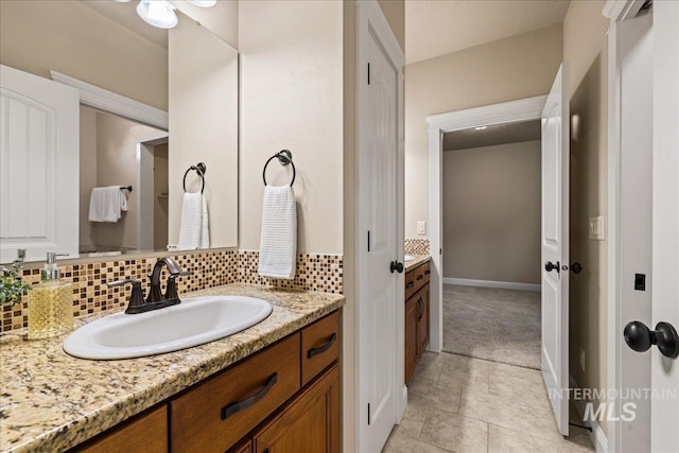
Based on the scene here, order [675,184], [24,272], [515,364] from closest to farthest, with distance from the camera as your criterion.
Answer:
[675,184] → [24,272] → [515,364]

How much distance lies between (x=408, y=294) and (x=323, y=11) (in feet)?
5.54

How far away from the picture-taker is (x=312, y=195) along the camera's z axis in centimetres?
124

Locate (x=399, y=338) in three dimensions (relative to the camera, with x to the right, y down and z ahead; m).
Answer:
(0.35, 0.66, 1.79)

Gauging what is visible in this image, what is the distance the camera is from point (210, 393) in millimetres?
628

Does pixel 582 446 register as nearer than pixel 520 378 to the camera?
Yes

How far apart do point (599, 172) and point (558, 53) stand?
1.62 meters

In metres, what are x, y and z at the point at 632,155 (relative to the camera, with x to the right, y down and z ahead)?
(1.21, -0.29, 1.25)

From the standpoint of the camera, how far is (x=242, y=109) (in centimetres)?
143

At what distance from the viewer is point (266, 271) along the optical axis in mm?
1249

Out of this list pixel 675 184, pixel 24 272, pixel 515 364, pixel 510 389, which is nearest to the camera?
pixel 675 184

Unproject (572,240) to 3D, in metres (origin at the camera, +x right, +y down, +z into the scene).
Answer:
(1.60, 0.10, 2.10)

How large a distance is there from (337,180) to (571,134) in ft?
6.20

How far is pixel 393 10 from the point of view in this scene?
171cm

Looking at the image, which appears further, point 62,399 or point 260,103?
point 260,103

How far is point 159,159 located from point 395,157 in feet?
3.96

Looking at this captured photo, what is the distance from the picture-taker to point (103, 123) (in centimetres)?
100

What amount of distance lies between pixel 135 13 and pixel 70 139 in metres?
0.54

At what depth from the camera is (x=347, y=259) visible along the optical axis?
122 cm

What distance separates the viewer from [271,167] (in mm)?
1347

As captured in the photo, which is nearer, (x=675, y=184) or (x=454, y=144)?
(x=675, y=184)

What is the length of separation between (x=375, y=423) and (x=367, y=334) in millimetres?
467

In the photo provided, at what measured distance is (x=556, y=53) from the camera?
2.57 meters
